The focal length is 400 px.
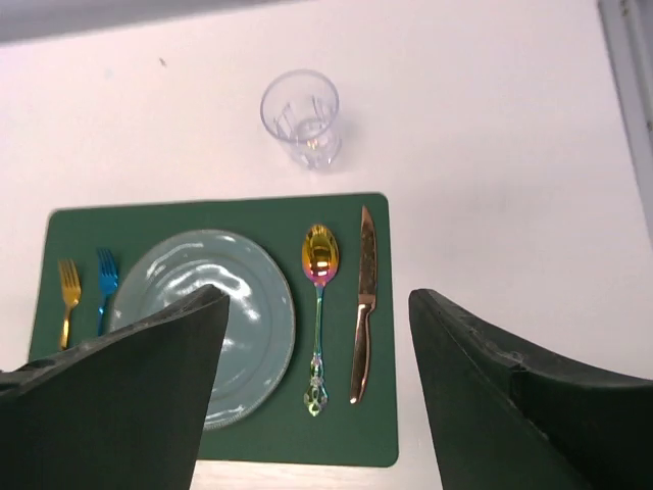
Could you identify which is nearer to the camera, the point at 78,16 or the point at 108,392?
the point at 108,392

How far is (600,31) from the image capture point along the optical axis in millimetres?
479

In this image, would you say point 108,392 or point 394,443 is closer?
point 108,392

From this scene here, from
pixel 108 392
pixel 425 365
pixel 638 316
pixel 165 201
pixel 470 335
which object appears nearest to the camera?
pixel 108 392

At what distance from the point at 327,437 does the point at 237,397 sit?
105 mm

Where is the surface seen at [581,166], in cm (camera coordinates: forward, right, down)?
(44.5, 28.9, -8.4)

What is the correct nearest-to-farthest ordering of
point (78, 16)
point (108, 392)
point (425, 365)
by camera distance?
point (108, 392)
point (425, 365)
point (78, 16)

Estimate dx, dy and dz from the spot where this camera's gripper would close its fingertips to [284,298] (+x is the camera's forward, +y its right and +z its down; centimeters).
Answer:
(29.1, -4.1, 4.3)

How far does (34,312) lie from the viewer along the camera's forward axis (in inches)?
19.81

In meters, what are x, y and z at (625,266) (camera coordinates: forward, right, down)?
(0.416, 0.317, 0.026)

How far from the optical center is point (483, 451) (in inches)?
3.21

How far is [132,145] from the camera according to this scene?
1.760ft

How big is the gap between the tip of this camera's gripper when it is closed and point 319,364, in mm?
311

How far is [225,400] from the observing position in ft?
1.42

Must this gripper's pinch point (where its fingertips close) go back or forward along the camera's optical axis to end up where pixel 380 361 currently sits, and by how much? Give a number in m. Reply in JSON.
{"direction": "forward", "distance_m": 0.281}

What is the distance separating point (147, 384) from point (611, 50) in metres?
0.61

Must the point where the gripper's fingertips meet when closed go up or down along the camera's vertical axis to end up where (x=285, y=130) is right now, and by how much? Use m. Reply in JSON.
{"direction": "up", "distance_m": 0.144}

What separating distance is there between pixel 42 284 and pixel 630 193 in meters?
0.71

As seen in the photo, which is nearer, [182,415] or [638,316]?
[182,415]

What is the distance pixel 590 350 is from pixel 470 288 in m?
0.13

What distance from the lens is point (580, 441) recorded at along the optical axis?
0.183 ft

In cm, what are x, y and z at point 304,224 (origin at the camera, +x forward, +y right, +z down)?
(47.7, -2.3, -2.1)

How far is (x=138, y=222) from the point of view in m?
0.51

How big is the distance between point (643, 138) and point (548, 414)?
0.54m

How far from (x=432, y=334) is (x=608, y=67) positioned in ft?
1.70

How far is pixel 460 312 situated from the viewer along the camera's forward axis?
11.0cm

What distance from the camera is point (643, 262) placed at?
415 millimetres
